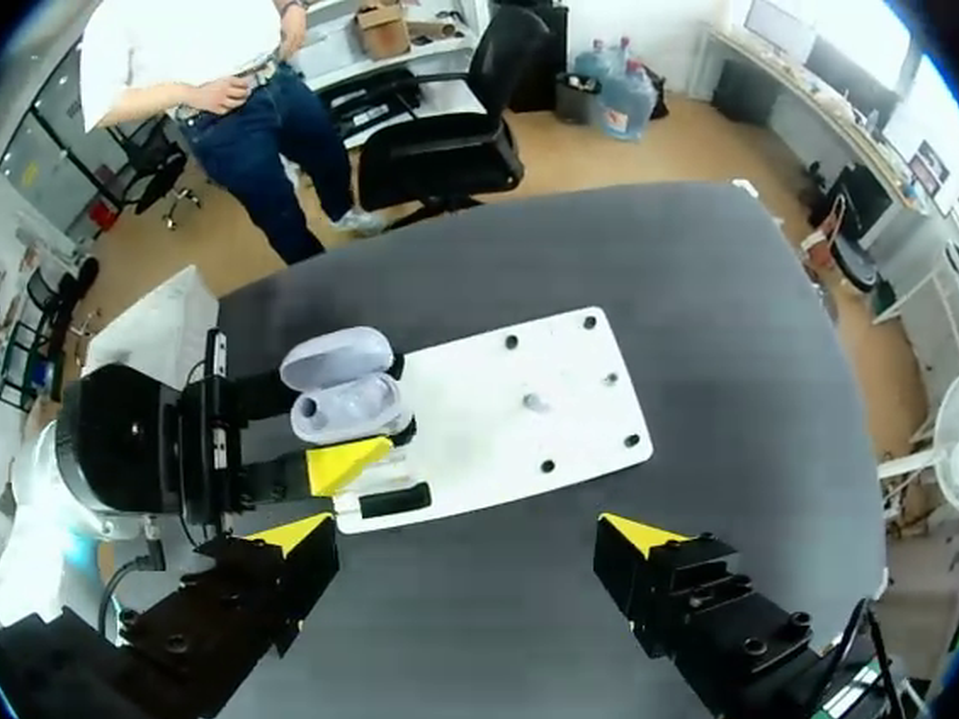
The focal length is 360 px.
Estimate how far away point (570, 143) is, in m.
1.49
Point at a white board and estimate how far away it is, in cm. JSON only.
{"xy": [500, 408], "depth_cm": 32.4}
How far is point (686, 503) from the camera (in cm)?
28.5
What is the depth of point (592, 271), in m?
0.37
